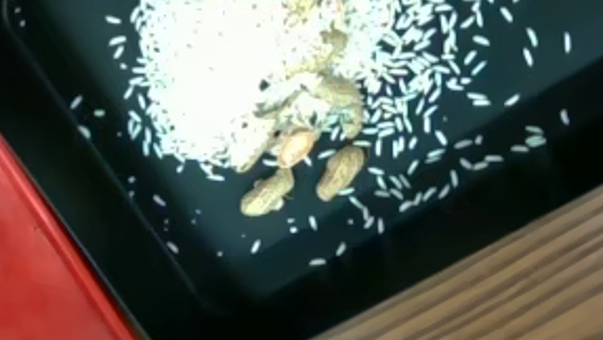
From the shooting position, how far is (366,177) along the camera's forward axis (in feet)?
0.916

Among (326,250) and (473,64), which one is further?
(326,250)

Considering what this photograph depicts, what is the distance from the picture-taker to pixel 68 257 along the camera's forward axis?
28.7 cm

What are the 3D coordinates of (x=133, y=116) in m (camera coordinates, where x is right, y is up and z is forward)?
(-0.069, 0.022, 0.276)

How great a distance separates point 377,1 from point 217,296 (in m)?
0.141

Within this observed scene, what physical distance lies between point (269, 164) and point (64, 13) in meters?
0.102

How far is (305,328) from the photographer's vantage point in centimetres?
27.1

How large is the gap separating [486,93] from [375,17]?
0.053 metres

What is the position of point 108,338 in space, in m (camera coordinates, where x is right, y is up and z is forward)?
(-0.088, -0.077, 0.304)

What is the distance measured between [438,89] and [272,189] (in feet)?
0.252

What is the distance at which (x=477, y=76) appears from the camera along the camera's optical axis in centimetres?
26.8

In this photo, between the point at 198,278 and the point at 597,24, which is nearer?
the point at 597,24

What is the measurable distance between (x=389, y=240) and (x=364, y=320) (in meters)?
0.040

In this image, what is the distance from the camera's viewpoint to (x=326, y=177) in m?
0.278

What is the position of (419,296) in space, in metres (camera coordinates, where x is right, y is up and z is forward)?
(0.050, -0.054, 0.294)

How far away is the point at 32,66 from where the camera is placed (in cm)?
27.1

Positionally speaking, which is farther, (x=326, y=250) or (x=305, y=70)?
(x=326, y=250)

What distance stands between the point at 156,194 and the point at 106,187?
21 millimetres

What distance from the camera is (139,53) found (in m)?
0.269

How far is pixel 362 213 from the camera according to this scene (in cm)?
28.4

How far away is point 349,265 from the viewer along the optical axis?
28.7 centimetres
